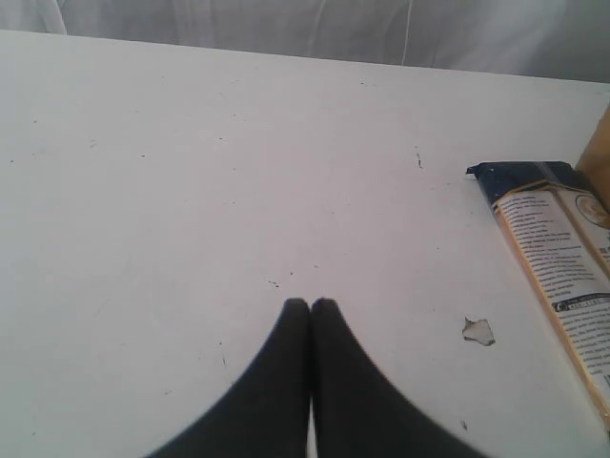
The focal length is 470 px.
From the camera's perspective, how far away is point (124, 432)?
24.1cm

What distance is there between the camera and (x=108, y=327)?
0.961ft

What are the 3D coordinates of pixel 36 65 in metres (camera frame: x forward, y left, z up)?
(0.607, 0.341, 0.182)

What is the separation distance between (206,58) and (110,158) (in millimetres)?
287

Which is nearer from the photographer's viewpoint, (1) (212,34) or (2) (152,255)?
(2) (152,255)

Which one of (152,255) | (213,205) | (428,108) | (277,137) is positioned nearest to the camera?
(152,255)

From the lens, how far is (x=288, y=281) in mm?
334

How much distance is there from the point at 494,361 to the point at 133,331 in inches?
8.80

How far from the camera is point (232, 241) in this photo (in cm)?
36.4

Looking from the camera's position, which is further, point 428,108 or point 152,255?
point 428,108

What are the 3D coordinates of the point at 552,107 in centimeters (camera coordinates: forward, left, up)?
(61.8, -32.5, 13.1)

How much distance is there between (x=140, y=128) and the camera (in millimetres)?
497

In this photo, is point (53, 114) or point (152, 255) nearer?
point (152, 255)

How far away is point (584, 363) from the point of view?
0.923ft

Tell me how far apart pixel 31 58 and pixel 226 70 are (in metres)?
0.252

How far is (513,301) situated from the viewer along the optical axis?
0.335 meters

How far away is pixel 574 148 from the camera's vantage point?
53.0 centimetres

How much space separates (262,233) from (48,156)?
228 millimetres

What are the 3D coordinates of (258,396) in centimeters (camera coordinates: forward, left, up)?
(7.4, 0.7, -3.0)

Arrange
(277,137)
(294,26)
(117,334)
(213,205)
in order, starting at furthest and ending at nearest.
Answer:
(294,26), (277,137), (213,205), (117,334)

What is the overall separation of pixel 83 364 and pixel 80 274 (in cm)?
7.7

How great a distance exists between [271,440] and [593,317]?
12.01 inches

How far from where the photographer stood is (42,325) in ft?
0.955
